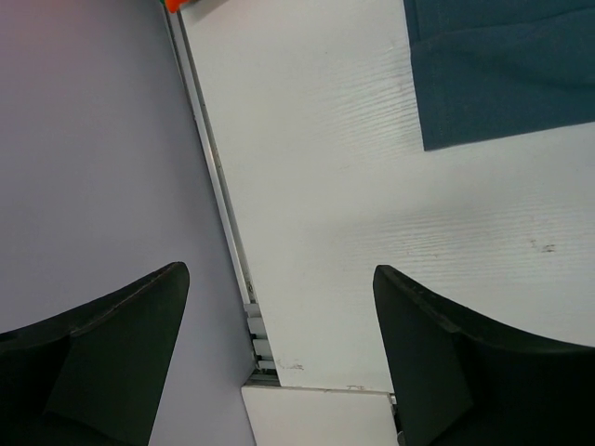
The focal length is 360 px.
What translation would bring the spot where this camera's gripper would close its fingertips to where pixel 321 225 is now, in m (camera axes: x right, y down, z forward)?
(0.033, -0.020, 0.218)

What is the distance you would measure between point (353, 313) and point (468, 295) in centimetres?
11.2

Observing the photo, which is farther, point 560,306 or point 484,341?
point 560,306

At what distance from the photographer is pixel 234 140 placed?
385 millimetres

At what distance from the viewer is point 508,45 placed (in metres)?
0.26

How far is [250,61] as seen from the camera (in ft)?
1.17

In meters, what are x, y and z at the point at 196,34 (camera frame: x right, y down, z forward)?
(-0.101, -0.201, 0.373)

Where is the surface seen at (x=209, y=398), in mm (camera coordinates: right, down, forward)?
(-95, 191, 407)

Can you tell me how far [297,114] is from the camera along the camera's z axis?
0.35 meters

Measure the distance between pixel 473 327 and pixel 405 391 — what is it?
40 mm

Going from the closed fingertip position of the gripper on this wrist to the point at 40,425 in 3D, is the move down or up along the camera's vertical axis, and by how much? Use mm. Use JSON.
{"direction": "down", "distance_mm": 20}

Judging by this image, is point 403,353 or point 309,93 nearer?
point 403,353

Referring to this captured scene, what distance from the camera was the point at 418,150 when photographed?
31.1cm

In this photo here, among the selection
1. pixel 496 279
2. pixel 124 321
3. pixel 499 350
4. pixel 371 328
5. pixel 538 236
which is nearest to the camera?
pixel 499 350

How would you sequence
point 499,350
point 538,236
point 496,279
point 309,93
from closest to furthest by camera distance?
point 499,350 → point 538,236 → point 496,279 → point 309,93

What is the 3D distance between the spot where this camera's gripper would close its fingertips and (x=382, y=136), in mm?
215

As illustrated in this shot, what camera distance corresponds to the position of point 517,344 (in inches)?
2.60

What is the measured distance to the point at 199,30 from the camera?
0.37 metres

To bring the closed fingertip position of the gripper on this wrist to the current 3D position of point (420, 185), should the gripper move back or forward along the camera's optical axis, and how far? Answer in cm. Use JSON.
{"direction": "forward", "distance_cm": 16.8}

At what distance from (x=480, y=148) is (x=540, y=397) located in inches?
10.91

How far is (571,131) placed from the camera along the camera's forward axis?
264mm

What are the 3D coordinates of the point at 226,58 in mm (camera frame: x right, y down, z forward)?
(-69, -173, 366)

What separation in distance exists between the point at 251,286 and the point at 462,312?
373mm

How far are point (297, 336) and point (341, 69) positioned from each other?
283mm

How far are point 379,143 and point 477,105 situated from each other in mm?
82

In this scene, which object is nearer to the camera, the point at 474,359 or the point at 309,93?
the point at 474,359

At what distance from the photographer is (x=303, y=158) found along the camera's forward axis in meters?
0.36
